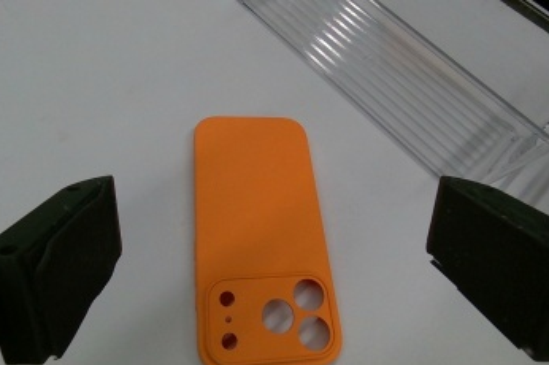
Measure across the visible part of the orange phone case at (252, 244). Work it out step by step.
Actual span: about 7.5 cm
Endpoints: (196, 247), (326, 241)
Span in the image = sqrt((326 - 196)^2 + (247 - 241)^2) = 130 px
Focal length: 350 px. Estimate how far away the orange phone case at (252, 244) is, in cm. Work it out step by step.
Distance from the camera = focal length * actual span / span in the image = 350 * 7.5 / 130 = 20.2 cm
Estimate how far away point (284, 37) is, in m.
0.285
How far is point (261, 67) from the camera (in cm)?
26.9
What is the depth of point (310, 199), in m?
0.212
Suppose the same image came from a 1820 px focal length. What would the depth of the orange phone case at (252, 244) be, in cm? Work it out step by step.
Distance from the camera = focal length * actual span / span in the image = 1820 * 7.5 / 130 = 105.0 cm
